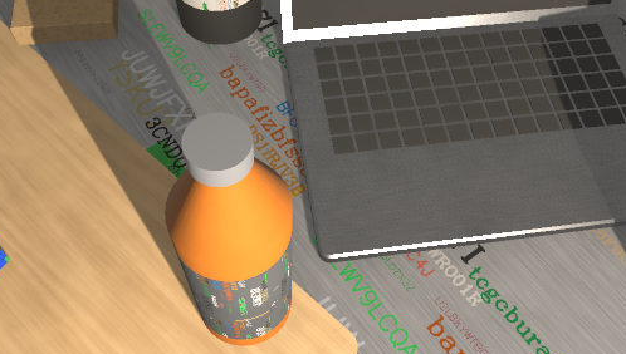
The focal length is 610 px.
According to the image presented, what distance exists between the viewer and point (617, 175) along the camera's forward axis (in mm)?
480

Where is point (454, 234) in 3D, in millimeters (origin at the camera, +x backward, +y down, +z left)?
(-448, 42, -104)

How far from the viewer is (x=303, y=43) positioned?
54.0cm

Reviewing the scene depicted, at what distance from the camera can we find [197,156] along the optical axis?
256mm

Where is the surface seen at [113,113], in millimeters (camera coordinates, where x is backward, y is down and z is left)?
(-509, -52, 164)

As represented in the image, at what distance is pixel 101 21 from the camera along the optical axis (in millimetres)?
532

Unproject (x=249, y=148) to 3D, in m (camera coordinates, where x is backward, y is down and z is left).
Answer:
(-0.259, -0.012, 0.027)

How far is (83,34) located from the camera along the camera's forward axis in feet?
1.775

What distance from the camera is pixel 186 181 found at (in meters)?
0.282

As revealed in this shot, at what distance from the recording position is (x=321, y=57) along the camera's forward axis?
1.744 ft

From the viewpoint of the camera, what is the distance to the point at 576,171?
0.481m

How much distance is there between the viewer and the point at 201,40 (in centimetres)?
55.2
